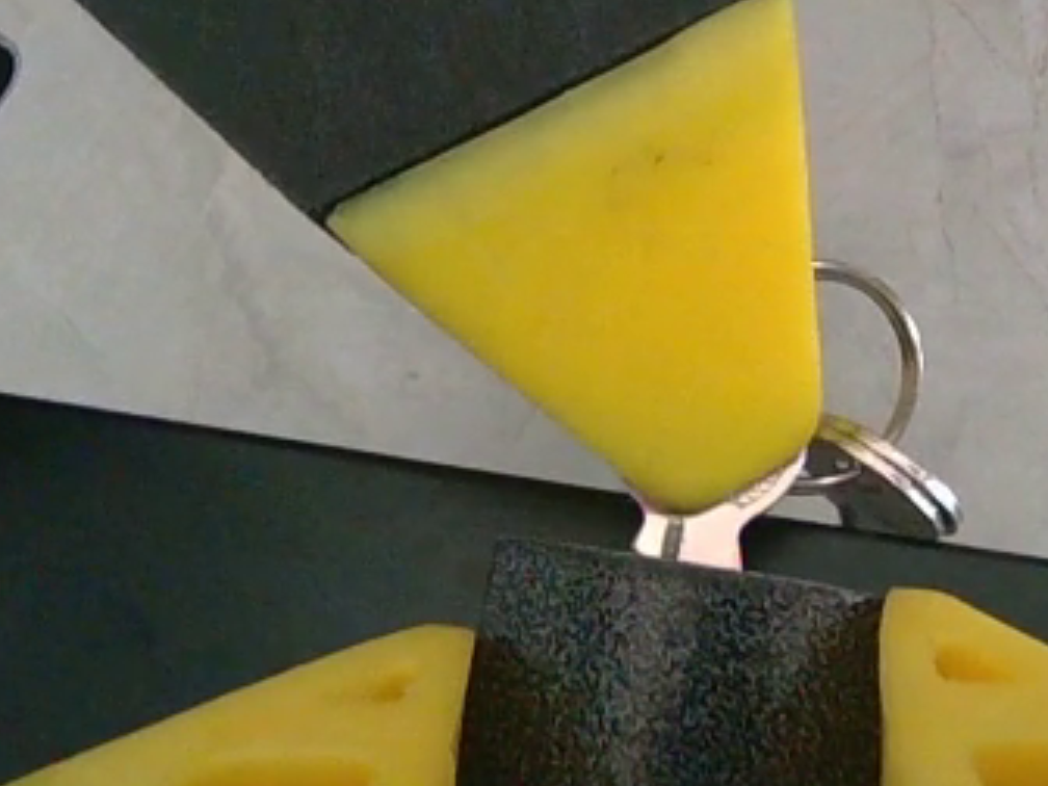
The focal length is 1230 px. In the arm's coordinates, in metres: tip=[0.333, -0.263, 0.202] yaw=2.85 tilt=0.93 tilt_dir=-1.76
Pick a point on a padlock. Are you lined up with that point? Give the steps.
Padlock: at (672, 778)
Where the gripper would land if it went straight down: (666, 682)
Offset right in the image ≈ 0.002 m
Offset up in the image ≈ -0.007 m
Image right, in the arm's axes = (cos(yaw), sin(yaw)) = (cos(2.85), sin(2.85)) = (-0.958, 0.287)
Image up, in the arm's axes = (-sin(yaw), cos(yaw)) = (-0.287, -0.958)
Move = offset right × image right + offset up × image up = 0.002 × (-0.958, 0.287) + (-0.007) × (-0.287, -0.958) = (0.000, 0.007) m
Target = tip + move = (0.333, -0.263) + (0.000, 0.007) = (0.333, -0.256) m
Distance to move = √(0.000² + 0.007²) = 0.007 m
Lined up (within 0.02 m)? 0.007 < 0.02, so yes
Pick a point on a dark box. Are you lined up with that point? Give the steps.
Dark box: at (20, 562)
Where the gripper would land if it went straight down: (666, 682)
Offset right in the image ≈ -0.058 m
Offset up in the image ≈ 0.012 m
Image right, in the arm's axes = (cos(yaw), sin(yaw)) = (cos(2.85), sin(2.85)) = (-0.958, 0.287)
Image up, in the arm's axes = (-sin(yaw), cos(yaw)) = (-0.287, -0.958)
Move = offset right × image right + offset up × image up = -0.058 × (-0.958, 0.287) + 0.012 × (-0.287, -0.958) = (0.052, -0.028) m
Target = tip + move = (0.333, -0.263) + (0.052, -0.028) = (0.385, -0.291) m
Distance to move = √(0.052² + (-0.028)²) = 0.059 m
Lined up (within 0.02 m)? 0.059 ≥ 0.02, so no
